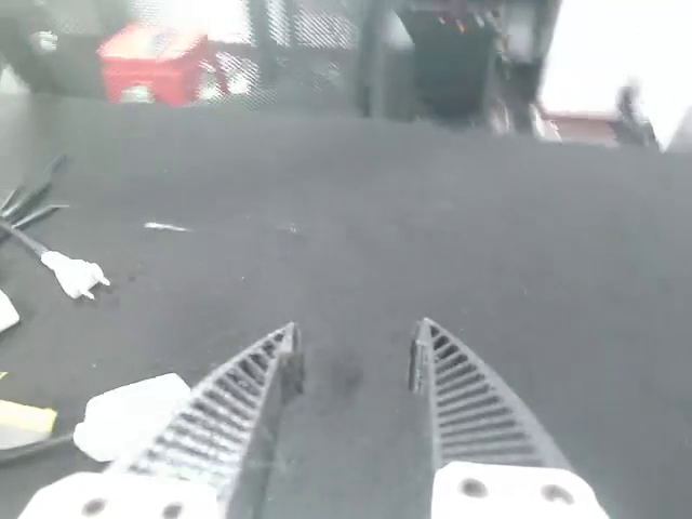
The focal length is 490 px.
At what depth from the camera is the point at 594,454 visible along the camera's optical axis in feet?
0.734

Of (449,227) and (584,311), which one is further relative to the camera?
(449,227)

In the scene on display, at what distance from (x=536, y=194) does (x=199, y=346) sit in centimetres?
24.2

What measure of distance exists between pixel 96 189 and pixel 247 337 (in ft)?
0.654

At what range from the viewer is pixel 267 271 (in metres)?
0.311

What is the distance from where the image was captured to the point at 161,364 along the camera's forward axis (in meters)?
0.272

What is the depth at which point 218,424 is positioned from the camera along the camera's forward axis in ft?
0.305

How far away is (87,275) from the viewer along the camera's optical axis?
0.318 meters

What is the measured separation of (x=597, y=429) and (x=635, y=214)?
6.14 inches

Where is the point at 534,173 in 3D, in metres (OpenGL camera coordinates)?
(0.139, 0.056, -0.352)

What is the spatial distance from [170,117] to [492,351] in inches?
13.81

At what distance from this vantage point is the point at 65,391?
0.267 m

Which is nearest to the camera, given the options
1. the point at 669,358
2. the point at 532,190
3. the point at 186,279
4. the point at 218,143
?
the point at 669,358

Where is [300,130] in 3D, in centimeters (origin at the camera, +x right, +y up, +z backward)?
(-3.4, 10.4, -41.6)

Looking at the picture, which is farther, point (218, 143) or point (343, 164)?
point (218, 143)

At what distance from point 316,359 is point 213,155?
215mm

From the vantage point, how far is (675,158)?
1.150 ft

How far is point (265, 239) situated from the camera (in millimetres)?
331

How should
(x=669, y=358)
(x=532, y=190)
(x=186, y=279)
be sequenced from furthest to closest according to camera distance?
(x=532, y=190) → (x=186, y=279) → (x=669, y=358)

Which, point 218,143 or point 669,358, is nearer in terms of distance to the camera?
point 669,358

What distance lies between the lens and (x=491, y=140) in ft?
1.253

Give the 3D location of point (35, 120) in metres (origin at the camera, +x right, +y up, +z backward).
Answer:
(-0.290, 0.125, -0.468)

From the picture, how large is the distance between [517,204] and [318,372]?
0.582 feet
